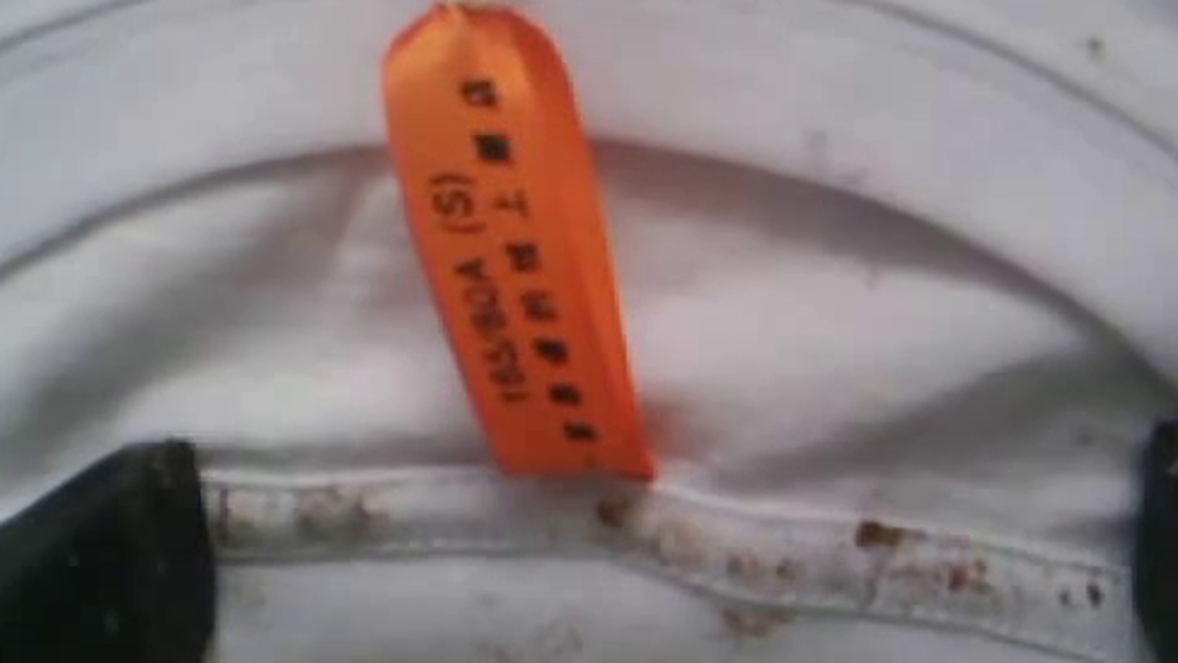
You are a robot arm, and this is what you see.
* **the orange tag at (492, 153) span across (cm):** 1.6
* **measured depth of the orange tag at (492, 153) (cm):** 10.0
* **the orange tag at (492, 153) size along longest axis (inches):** 1.8
